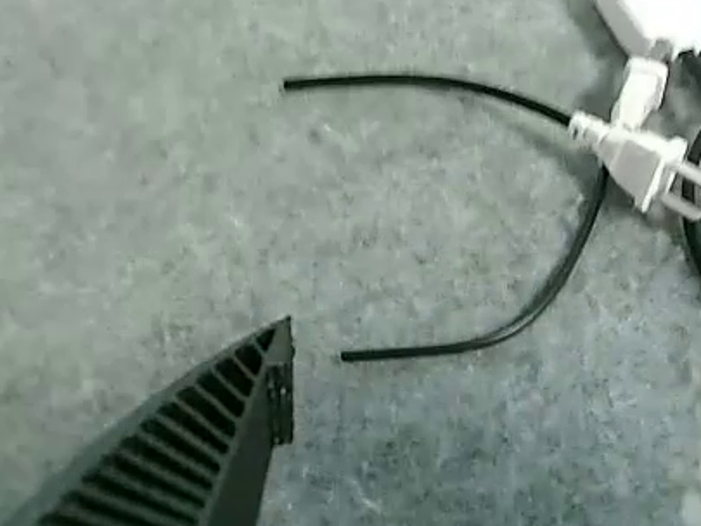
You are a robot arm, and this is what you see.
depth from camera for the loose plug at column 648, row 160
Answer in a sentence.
Measured from the camera, the loose plug at column 648, row 160 is 245 millimetres away.
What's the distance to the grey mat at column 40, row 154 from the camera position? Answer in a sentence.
The picture puts the grey mat at column 40, row 154 at a depth of 320 millimetres.
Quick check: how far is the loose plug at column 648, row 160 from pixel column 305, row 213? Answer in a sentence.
A straight line from the loose plug at column 648, row 160 to pixel column 305, row 213 would be 115 millimetres long.
